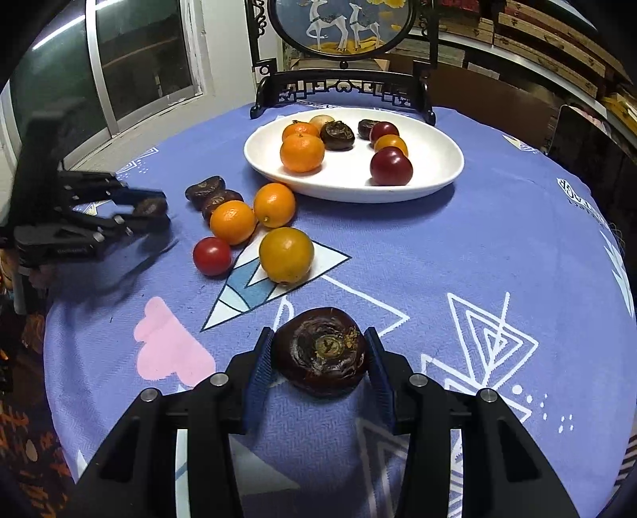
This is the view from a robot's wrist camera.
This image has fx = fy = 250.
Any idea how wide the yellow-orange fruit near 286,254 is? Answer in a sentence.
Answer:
My estimate is 3.6 cm.
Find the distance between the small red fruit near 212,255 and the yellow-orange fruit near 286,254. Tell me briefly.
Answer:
Best guess: 5.4 cm.
